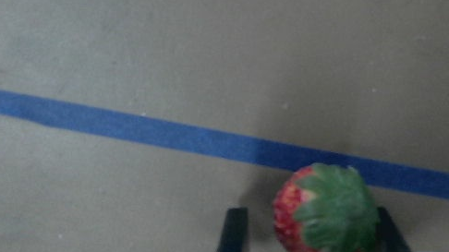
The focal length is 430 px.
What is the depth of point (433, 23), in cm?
13.5
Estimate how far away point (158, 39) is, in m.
0.138
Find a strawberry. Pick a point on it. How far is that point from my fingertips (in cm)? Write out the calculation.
Where the fingertips would meet: at (305, 233), depth ≈ 16.0 cm
Strawberry: at (325, 215), depth ≈ 12.2 cm
Ahead = object depth − fingertip depth = 12.2 − 16.0 = -3.8 cm
Right of the fingertips ≈ 0.3 cm
Down from the fingertips ≈ -1.9 cm
Straight-line distance = √(ahead² + right² + down²) = √((-3.8)² + 0.3² + (-1.9)²) = 4.3 cm
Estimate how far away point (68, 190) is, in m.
0.153
